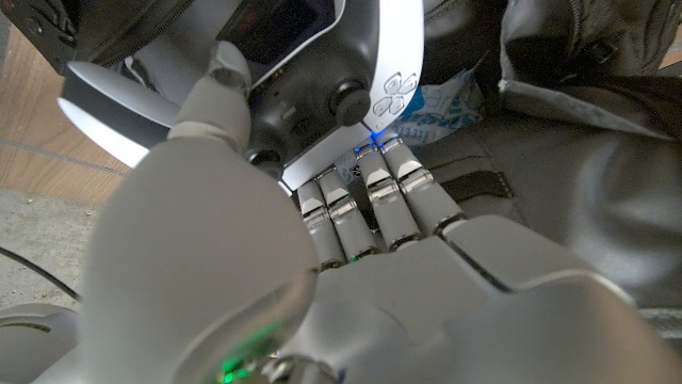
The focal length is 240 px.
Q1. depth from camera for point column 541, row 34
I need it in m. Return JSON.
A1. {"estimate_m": 0.13}

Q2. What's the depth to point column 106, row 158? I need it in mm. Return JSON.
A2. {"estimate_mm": 401}

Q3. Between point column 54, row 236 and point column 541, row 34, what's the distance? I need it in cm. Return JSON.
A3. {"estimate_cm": 84}

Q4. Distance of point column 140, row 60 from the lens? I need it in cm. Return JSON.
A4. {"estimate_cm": 17}

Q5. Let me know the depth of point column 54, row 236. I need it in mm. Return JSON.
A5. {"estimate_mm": 521}

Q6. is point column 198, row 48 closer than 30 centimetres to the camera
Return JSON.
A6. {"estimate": true}

